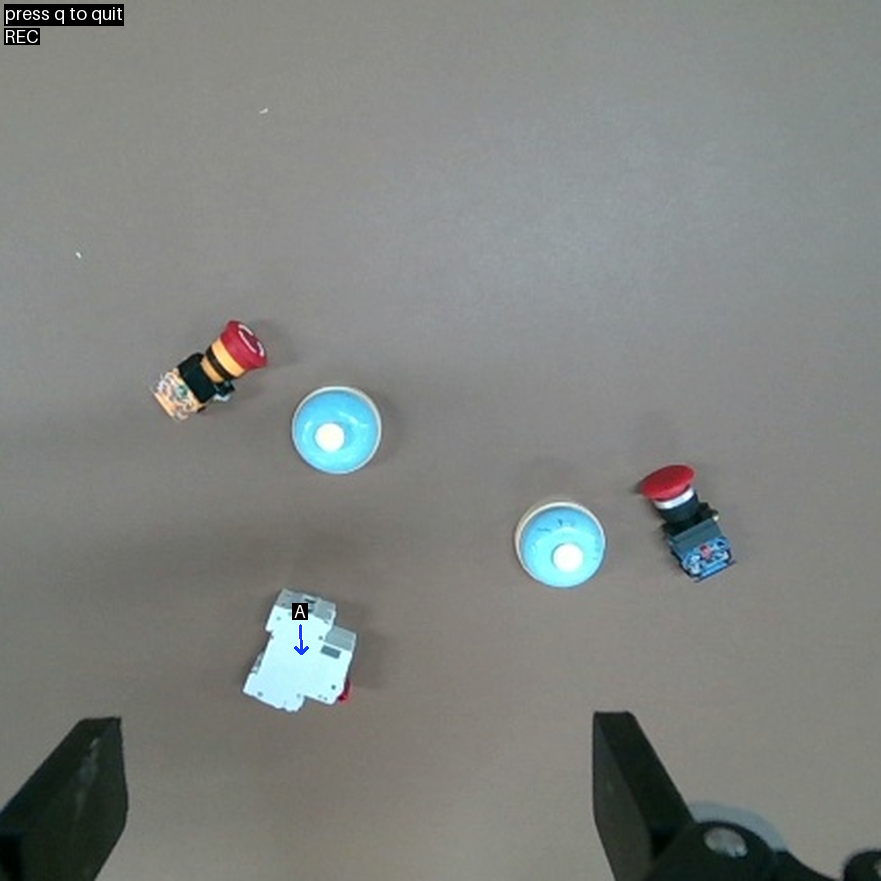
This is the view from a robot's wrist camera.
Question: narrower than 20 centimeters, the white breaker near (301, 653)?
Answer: Yes.

